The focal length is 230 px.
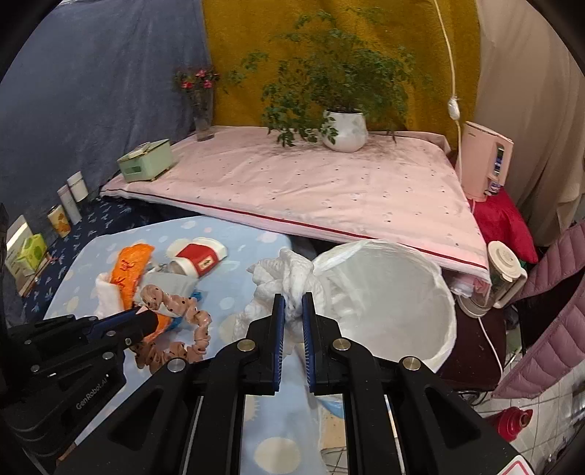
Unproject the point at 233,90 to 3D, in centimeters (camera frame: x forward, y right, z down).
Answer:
(92.5, -30.8, -79.3)

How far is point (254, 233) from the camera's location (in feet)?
1.478

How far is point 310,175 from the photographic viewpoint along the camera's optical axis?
558 millimetres

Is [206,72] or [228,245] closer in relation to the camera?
[228,245]

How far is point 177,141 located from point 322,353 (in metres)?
1.361

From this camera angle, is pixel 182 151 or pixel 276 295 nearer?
pixel 276 295

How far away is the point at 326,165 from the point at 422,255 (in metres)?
0.385

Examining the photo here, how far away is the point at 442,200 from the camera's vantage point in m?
0.459

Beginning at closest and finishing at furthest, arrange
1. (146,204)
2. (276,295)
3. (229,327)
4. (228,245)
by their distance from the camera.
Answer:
(276,295)
(229,327)
(228,245)
(146,204)

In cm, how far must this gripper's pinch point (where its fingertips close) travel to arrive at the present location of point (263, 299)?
2.0

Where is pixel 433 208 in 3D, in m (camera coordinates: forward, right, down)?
(0.433, 0.312, -0.084)

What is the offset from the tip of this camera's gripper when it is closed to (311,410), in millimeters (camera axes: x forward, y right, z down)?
(98, 21, 169)

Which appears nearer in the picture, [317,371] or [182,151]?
[317,371]

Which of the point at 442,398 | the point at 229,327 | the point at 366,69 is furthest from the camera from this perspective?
the point at 366,69

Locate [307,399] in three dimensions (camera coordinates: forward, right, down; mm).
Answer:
(225, 16, 182)

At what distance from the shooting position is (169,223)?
513 mm

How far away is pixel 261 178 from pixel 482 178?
0.672m

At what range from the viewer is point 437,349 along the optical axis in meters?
0.236

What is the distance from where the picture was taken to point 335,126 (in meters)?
0.620

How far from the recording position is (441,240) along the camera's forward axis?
1.109 feet

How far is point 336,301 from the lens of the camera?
0.434m

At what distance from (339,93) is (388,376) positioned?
0.805 metres

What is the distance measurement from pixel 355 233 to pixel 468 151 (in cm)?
50.9

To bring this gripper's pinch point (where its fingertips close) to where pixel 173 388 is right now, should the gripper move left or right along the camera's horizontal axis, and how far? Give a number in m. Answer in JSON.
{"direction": "left", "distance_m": 0.039}

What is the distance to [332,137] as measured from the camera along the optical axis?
2.115ft

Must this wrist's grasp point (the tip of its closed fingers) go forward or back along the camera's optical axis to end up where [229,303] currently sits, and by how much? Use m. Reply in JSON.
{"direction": "forward", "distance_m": 0.198}

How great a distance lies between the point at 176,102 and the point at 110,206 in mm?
652
